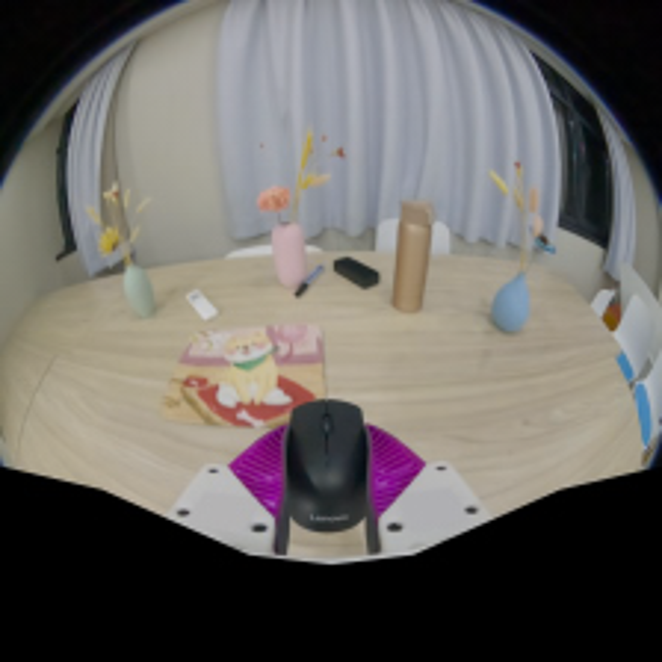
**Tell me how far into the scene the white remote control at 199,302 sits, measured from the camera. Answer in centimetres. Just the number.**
53.8

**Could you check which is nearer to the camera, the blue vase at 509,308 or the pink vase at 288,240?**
blue vase

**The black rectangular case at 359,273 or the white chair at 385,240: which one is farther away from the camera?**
white chair

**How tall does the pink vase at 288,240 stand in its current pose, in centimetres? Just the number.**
14.3

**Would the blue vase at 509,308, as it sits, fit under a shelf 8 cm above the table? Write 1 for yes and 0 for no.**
0

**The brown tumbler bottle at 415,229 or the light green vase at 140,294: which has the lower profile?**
light green vase

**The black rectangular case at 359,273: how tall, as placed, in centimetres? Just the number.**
3.3

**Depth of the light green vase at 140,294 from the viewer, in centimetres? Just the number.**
46.8

